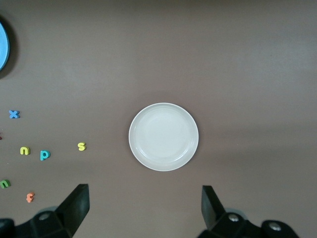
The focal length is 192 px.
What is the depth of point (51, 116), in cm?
57.4
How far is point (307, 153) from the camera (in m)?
0.550
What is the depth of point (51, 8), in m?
0.534
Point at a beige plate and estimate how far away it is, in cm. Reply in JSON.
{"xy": [163, 137], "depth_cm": 56.1}
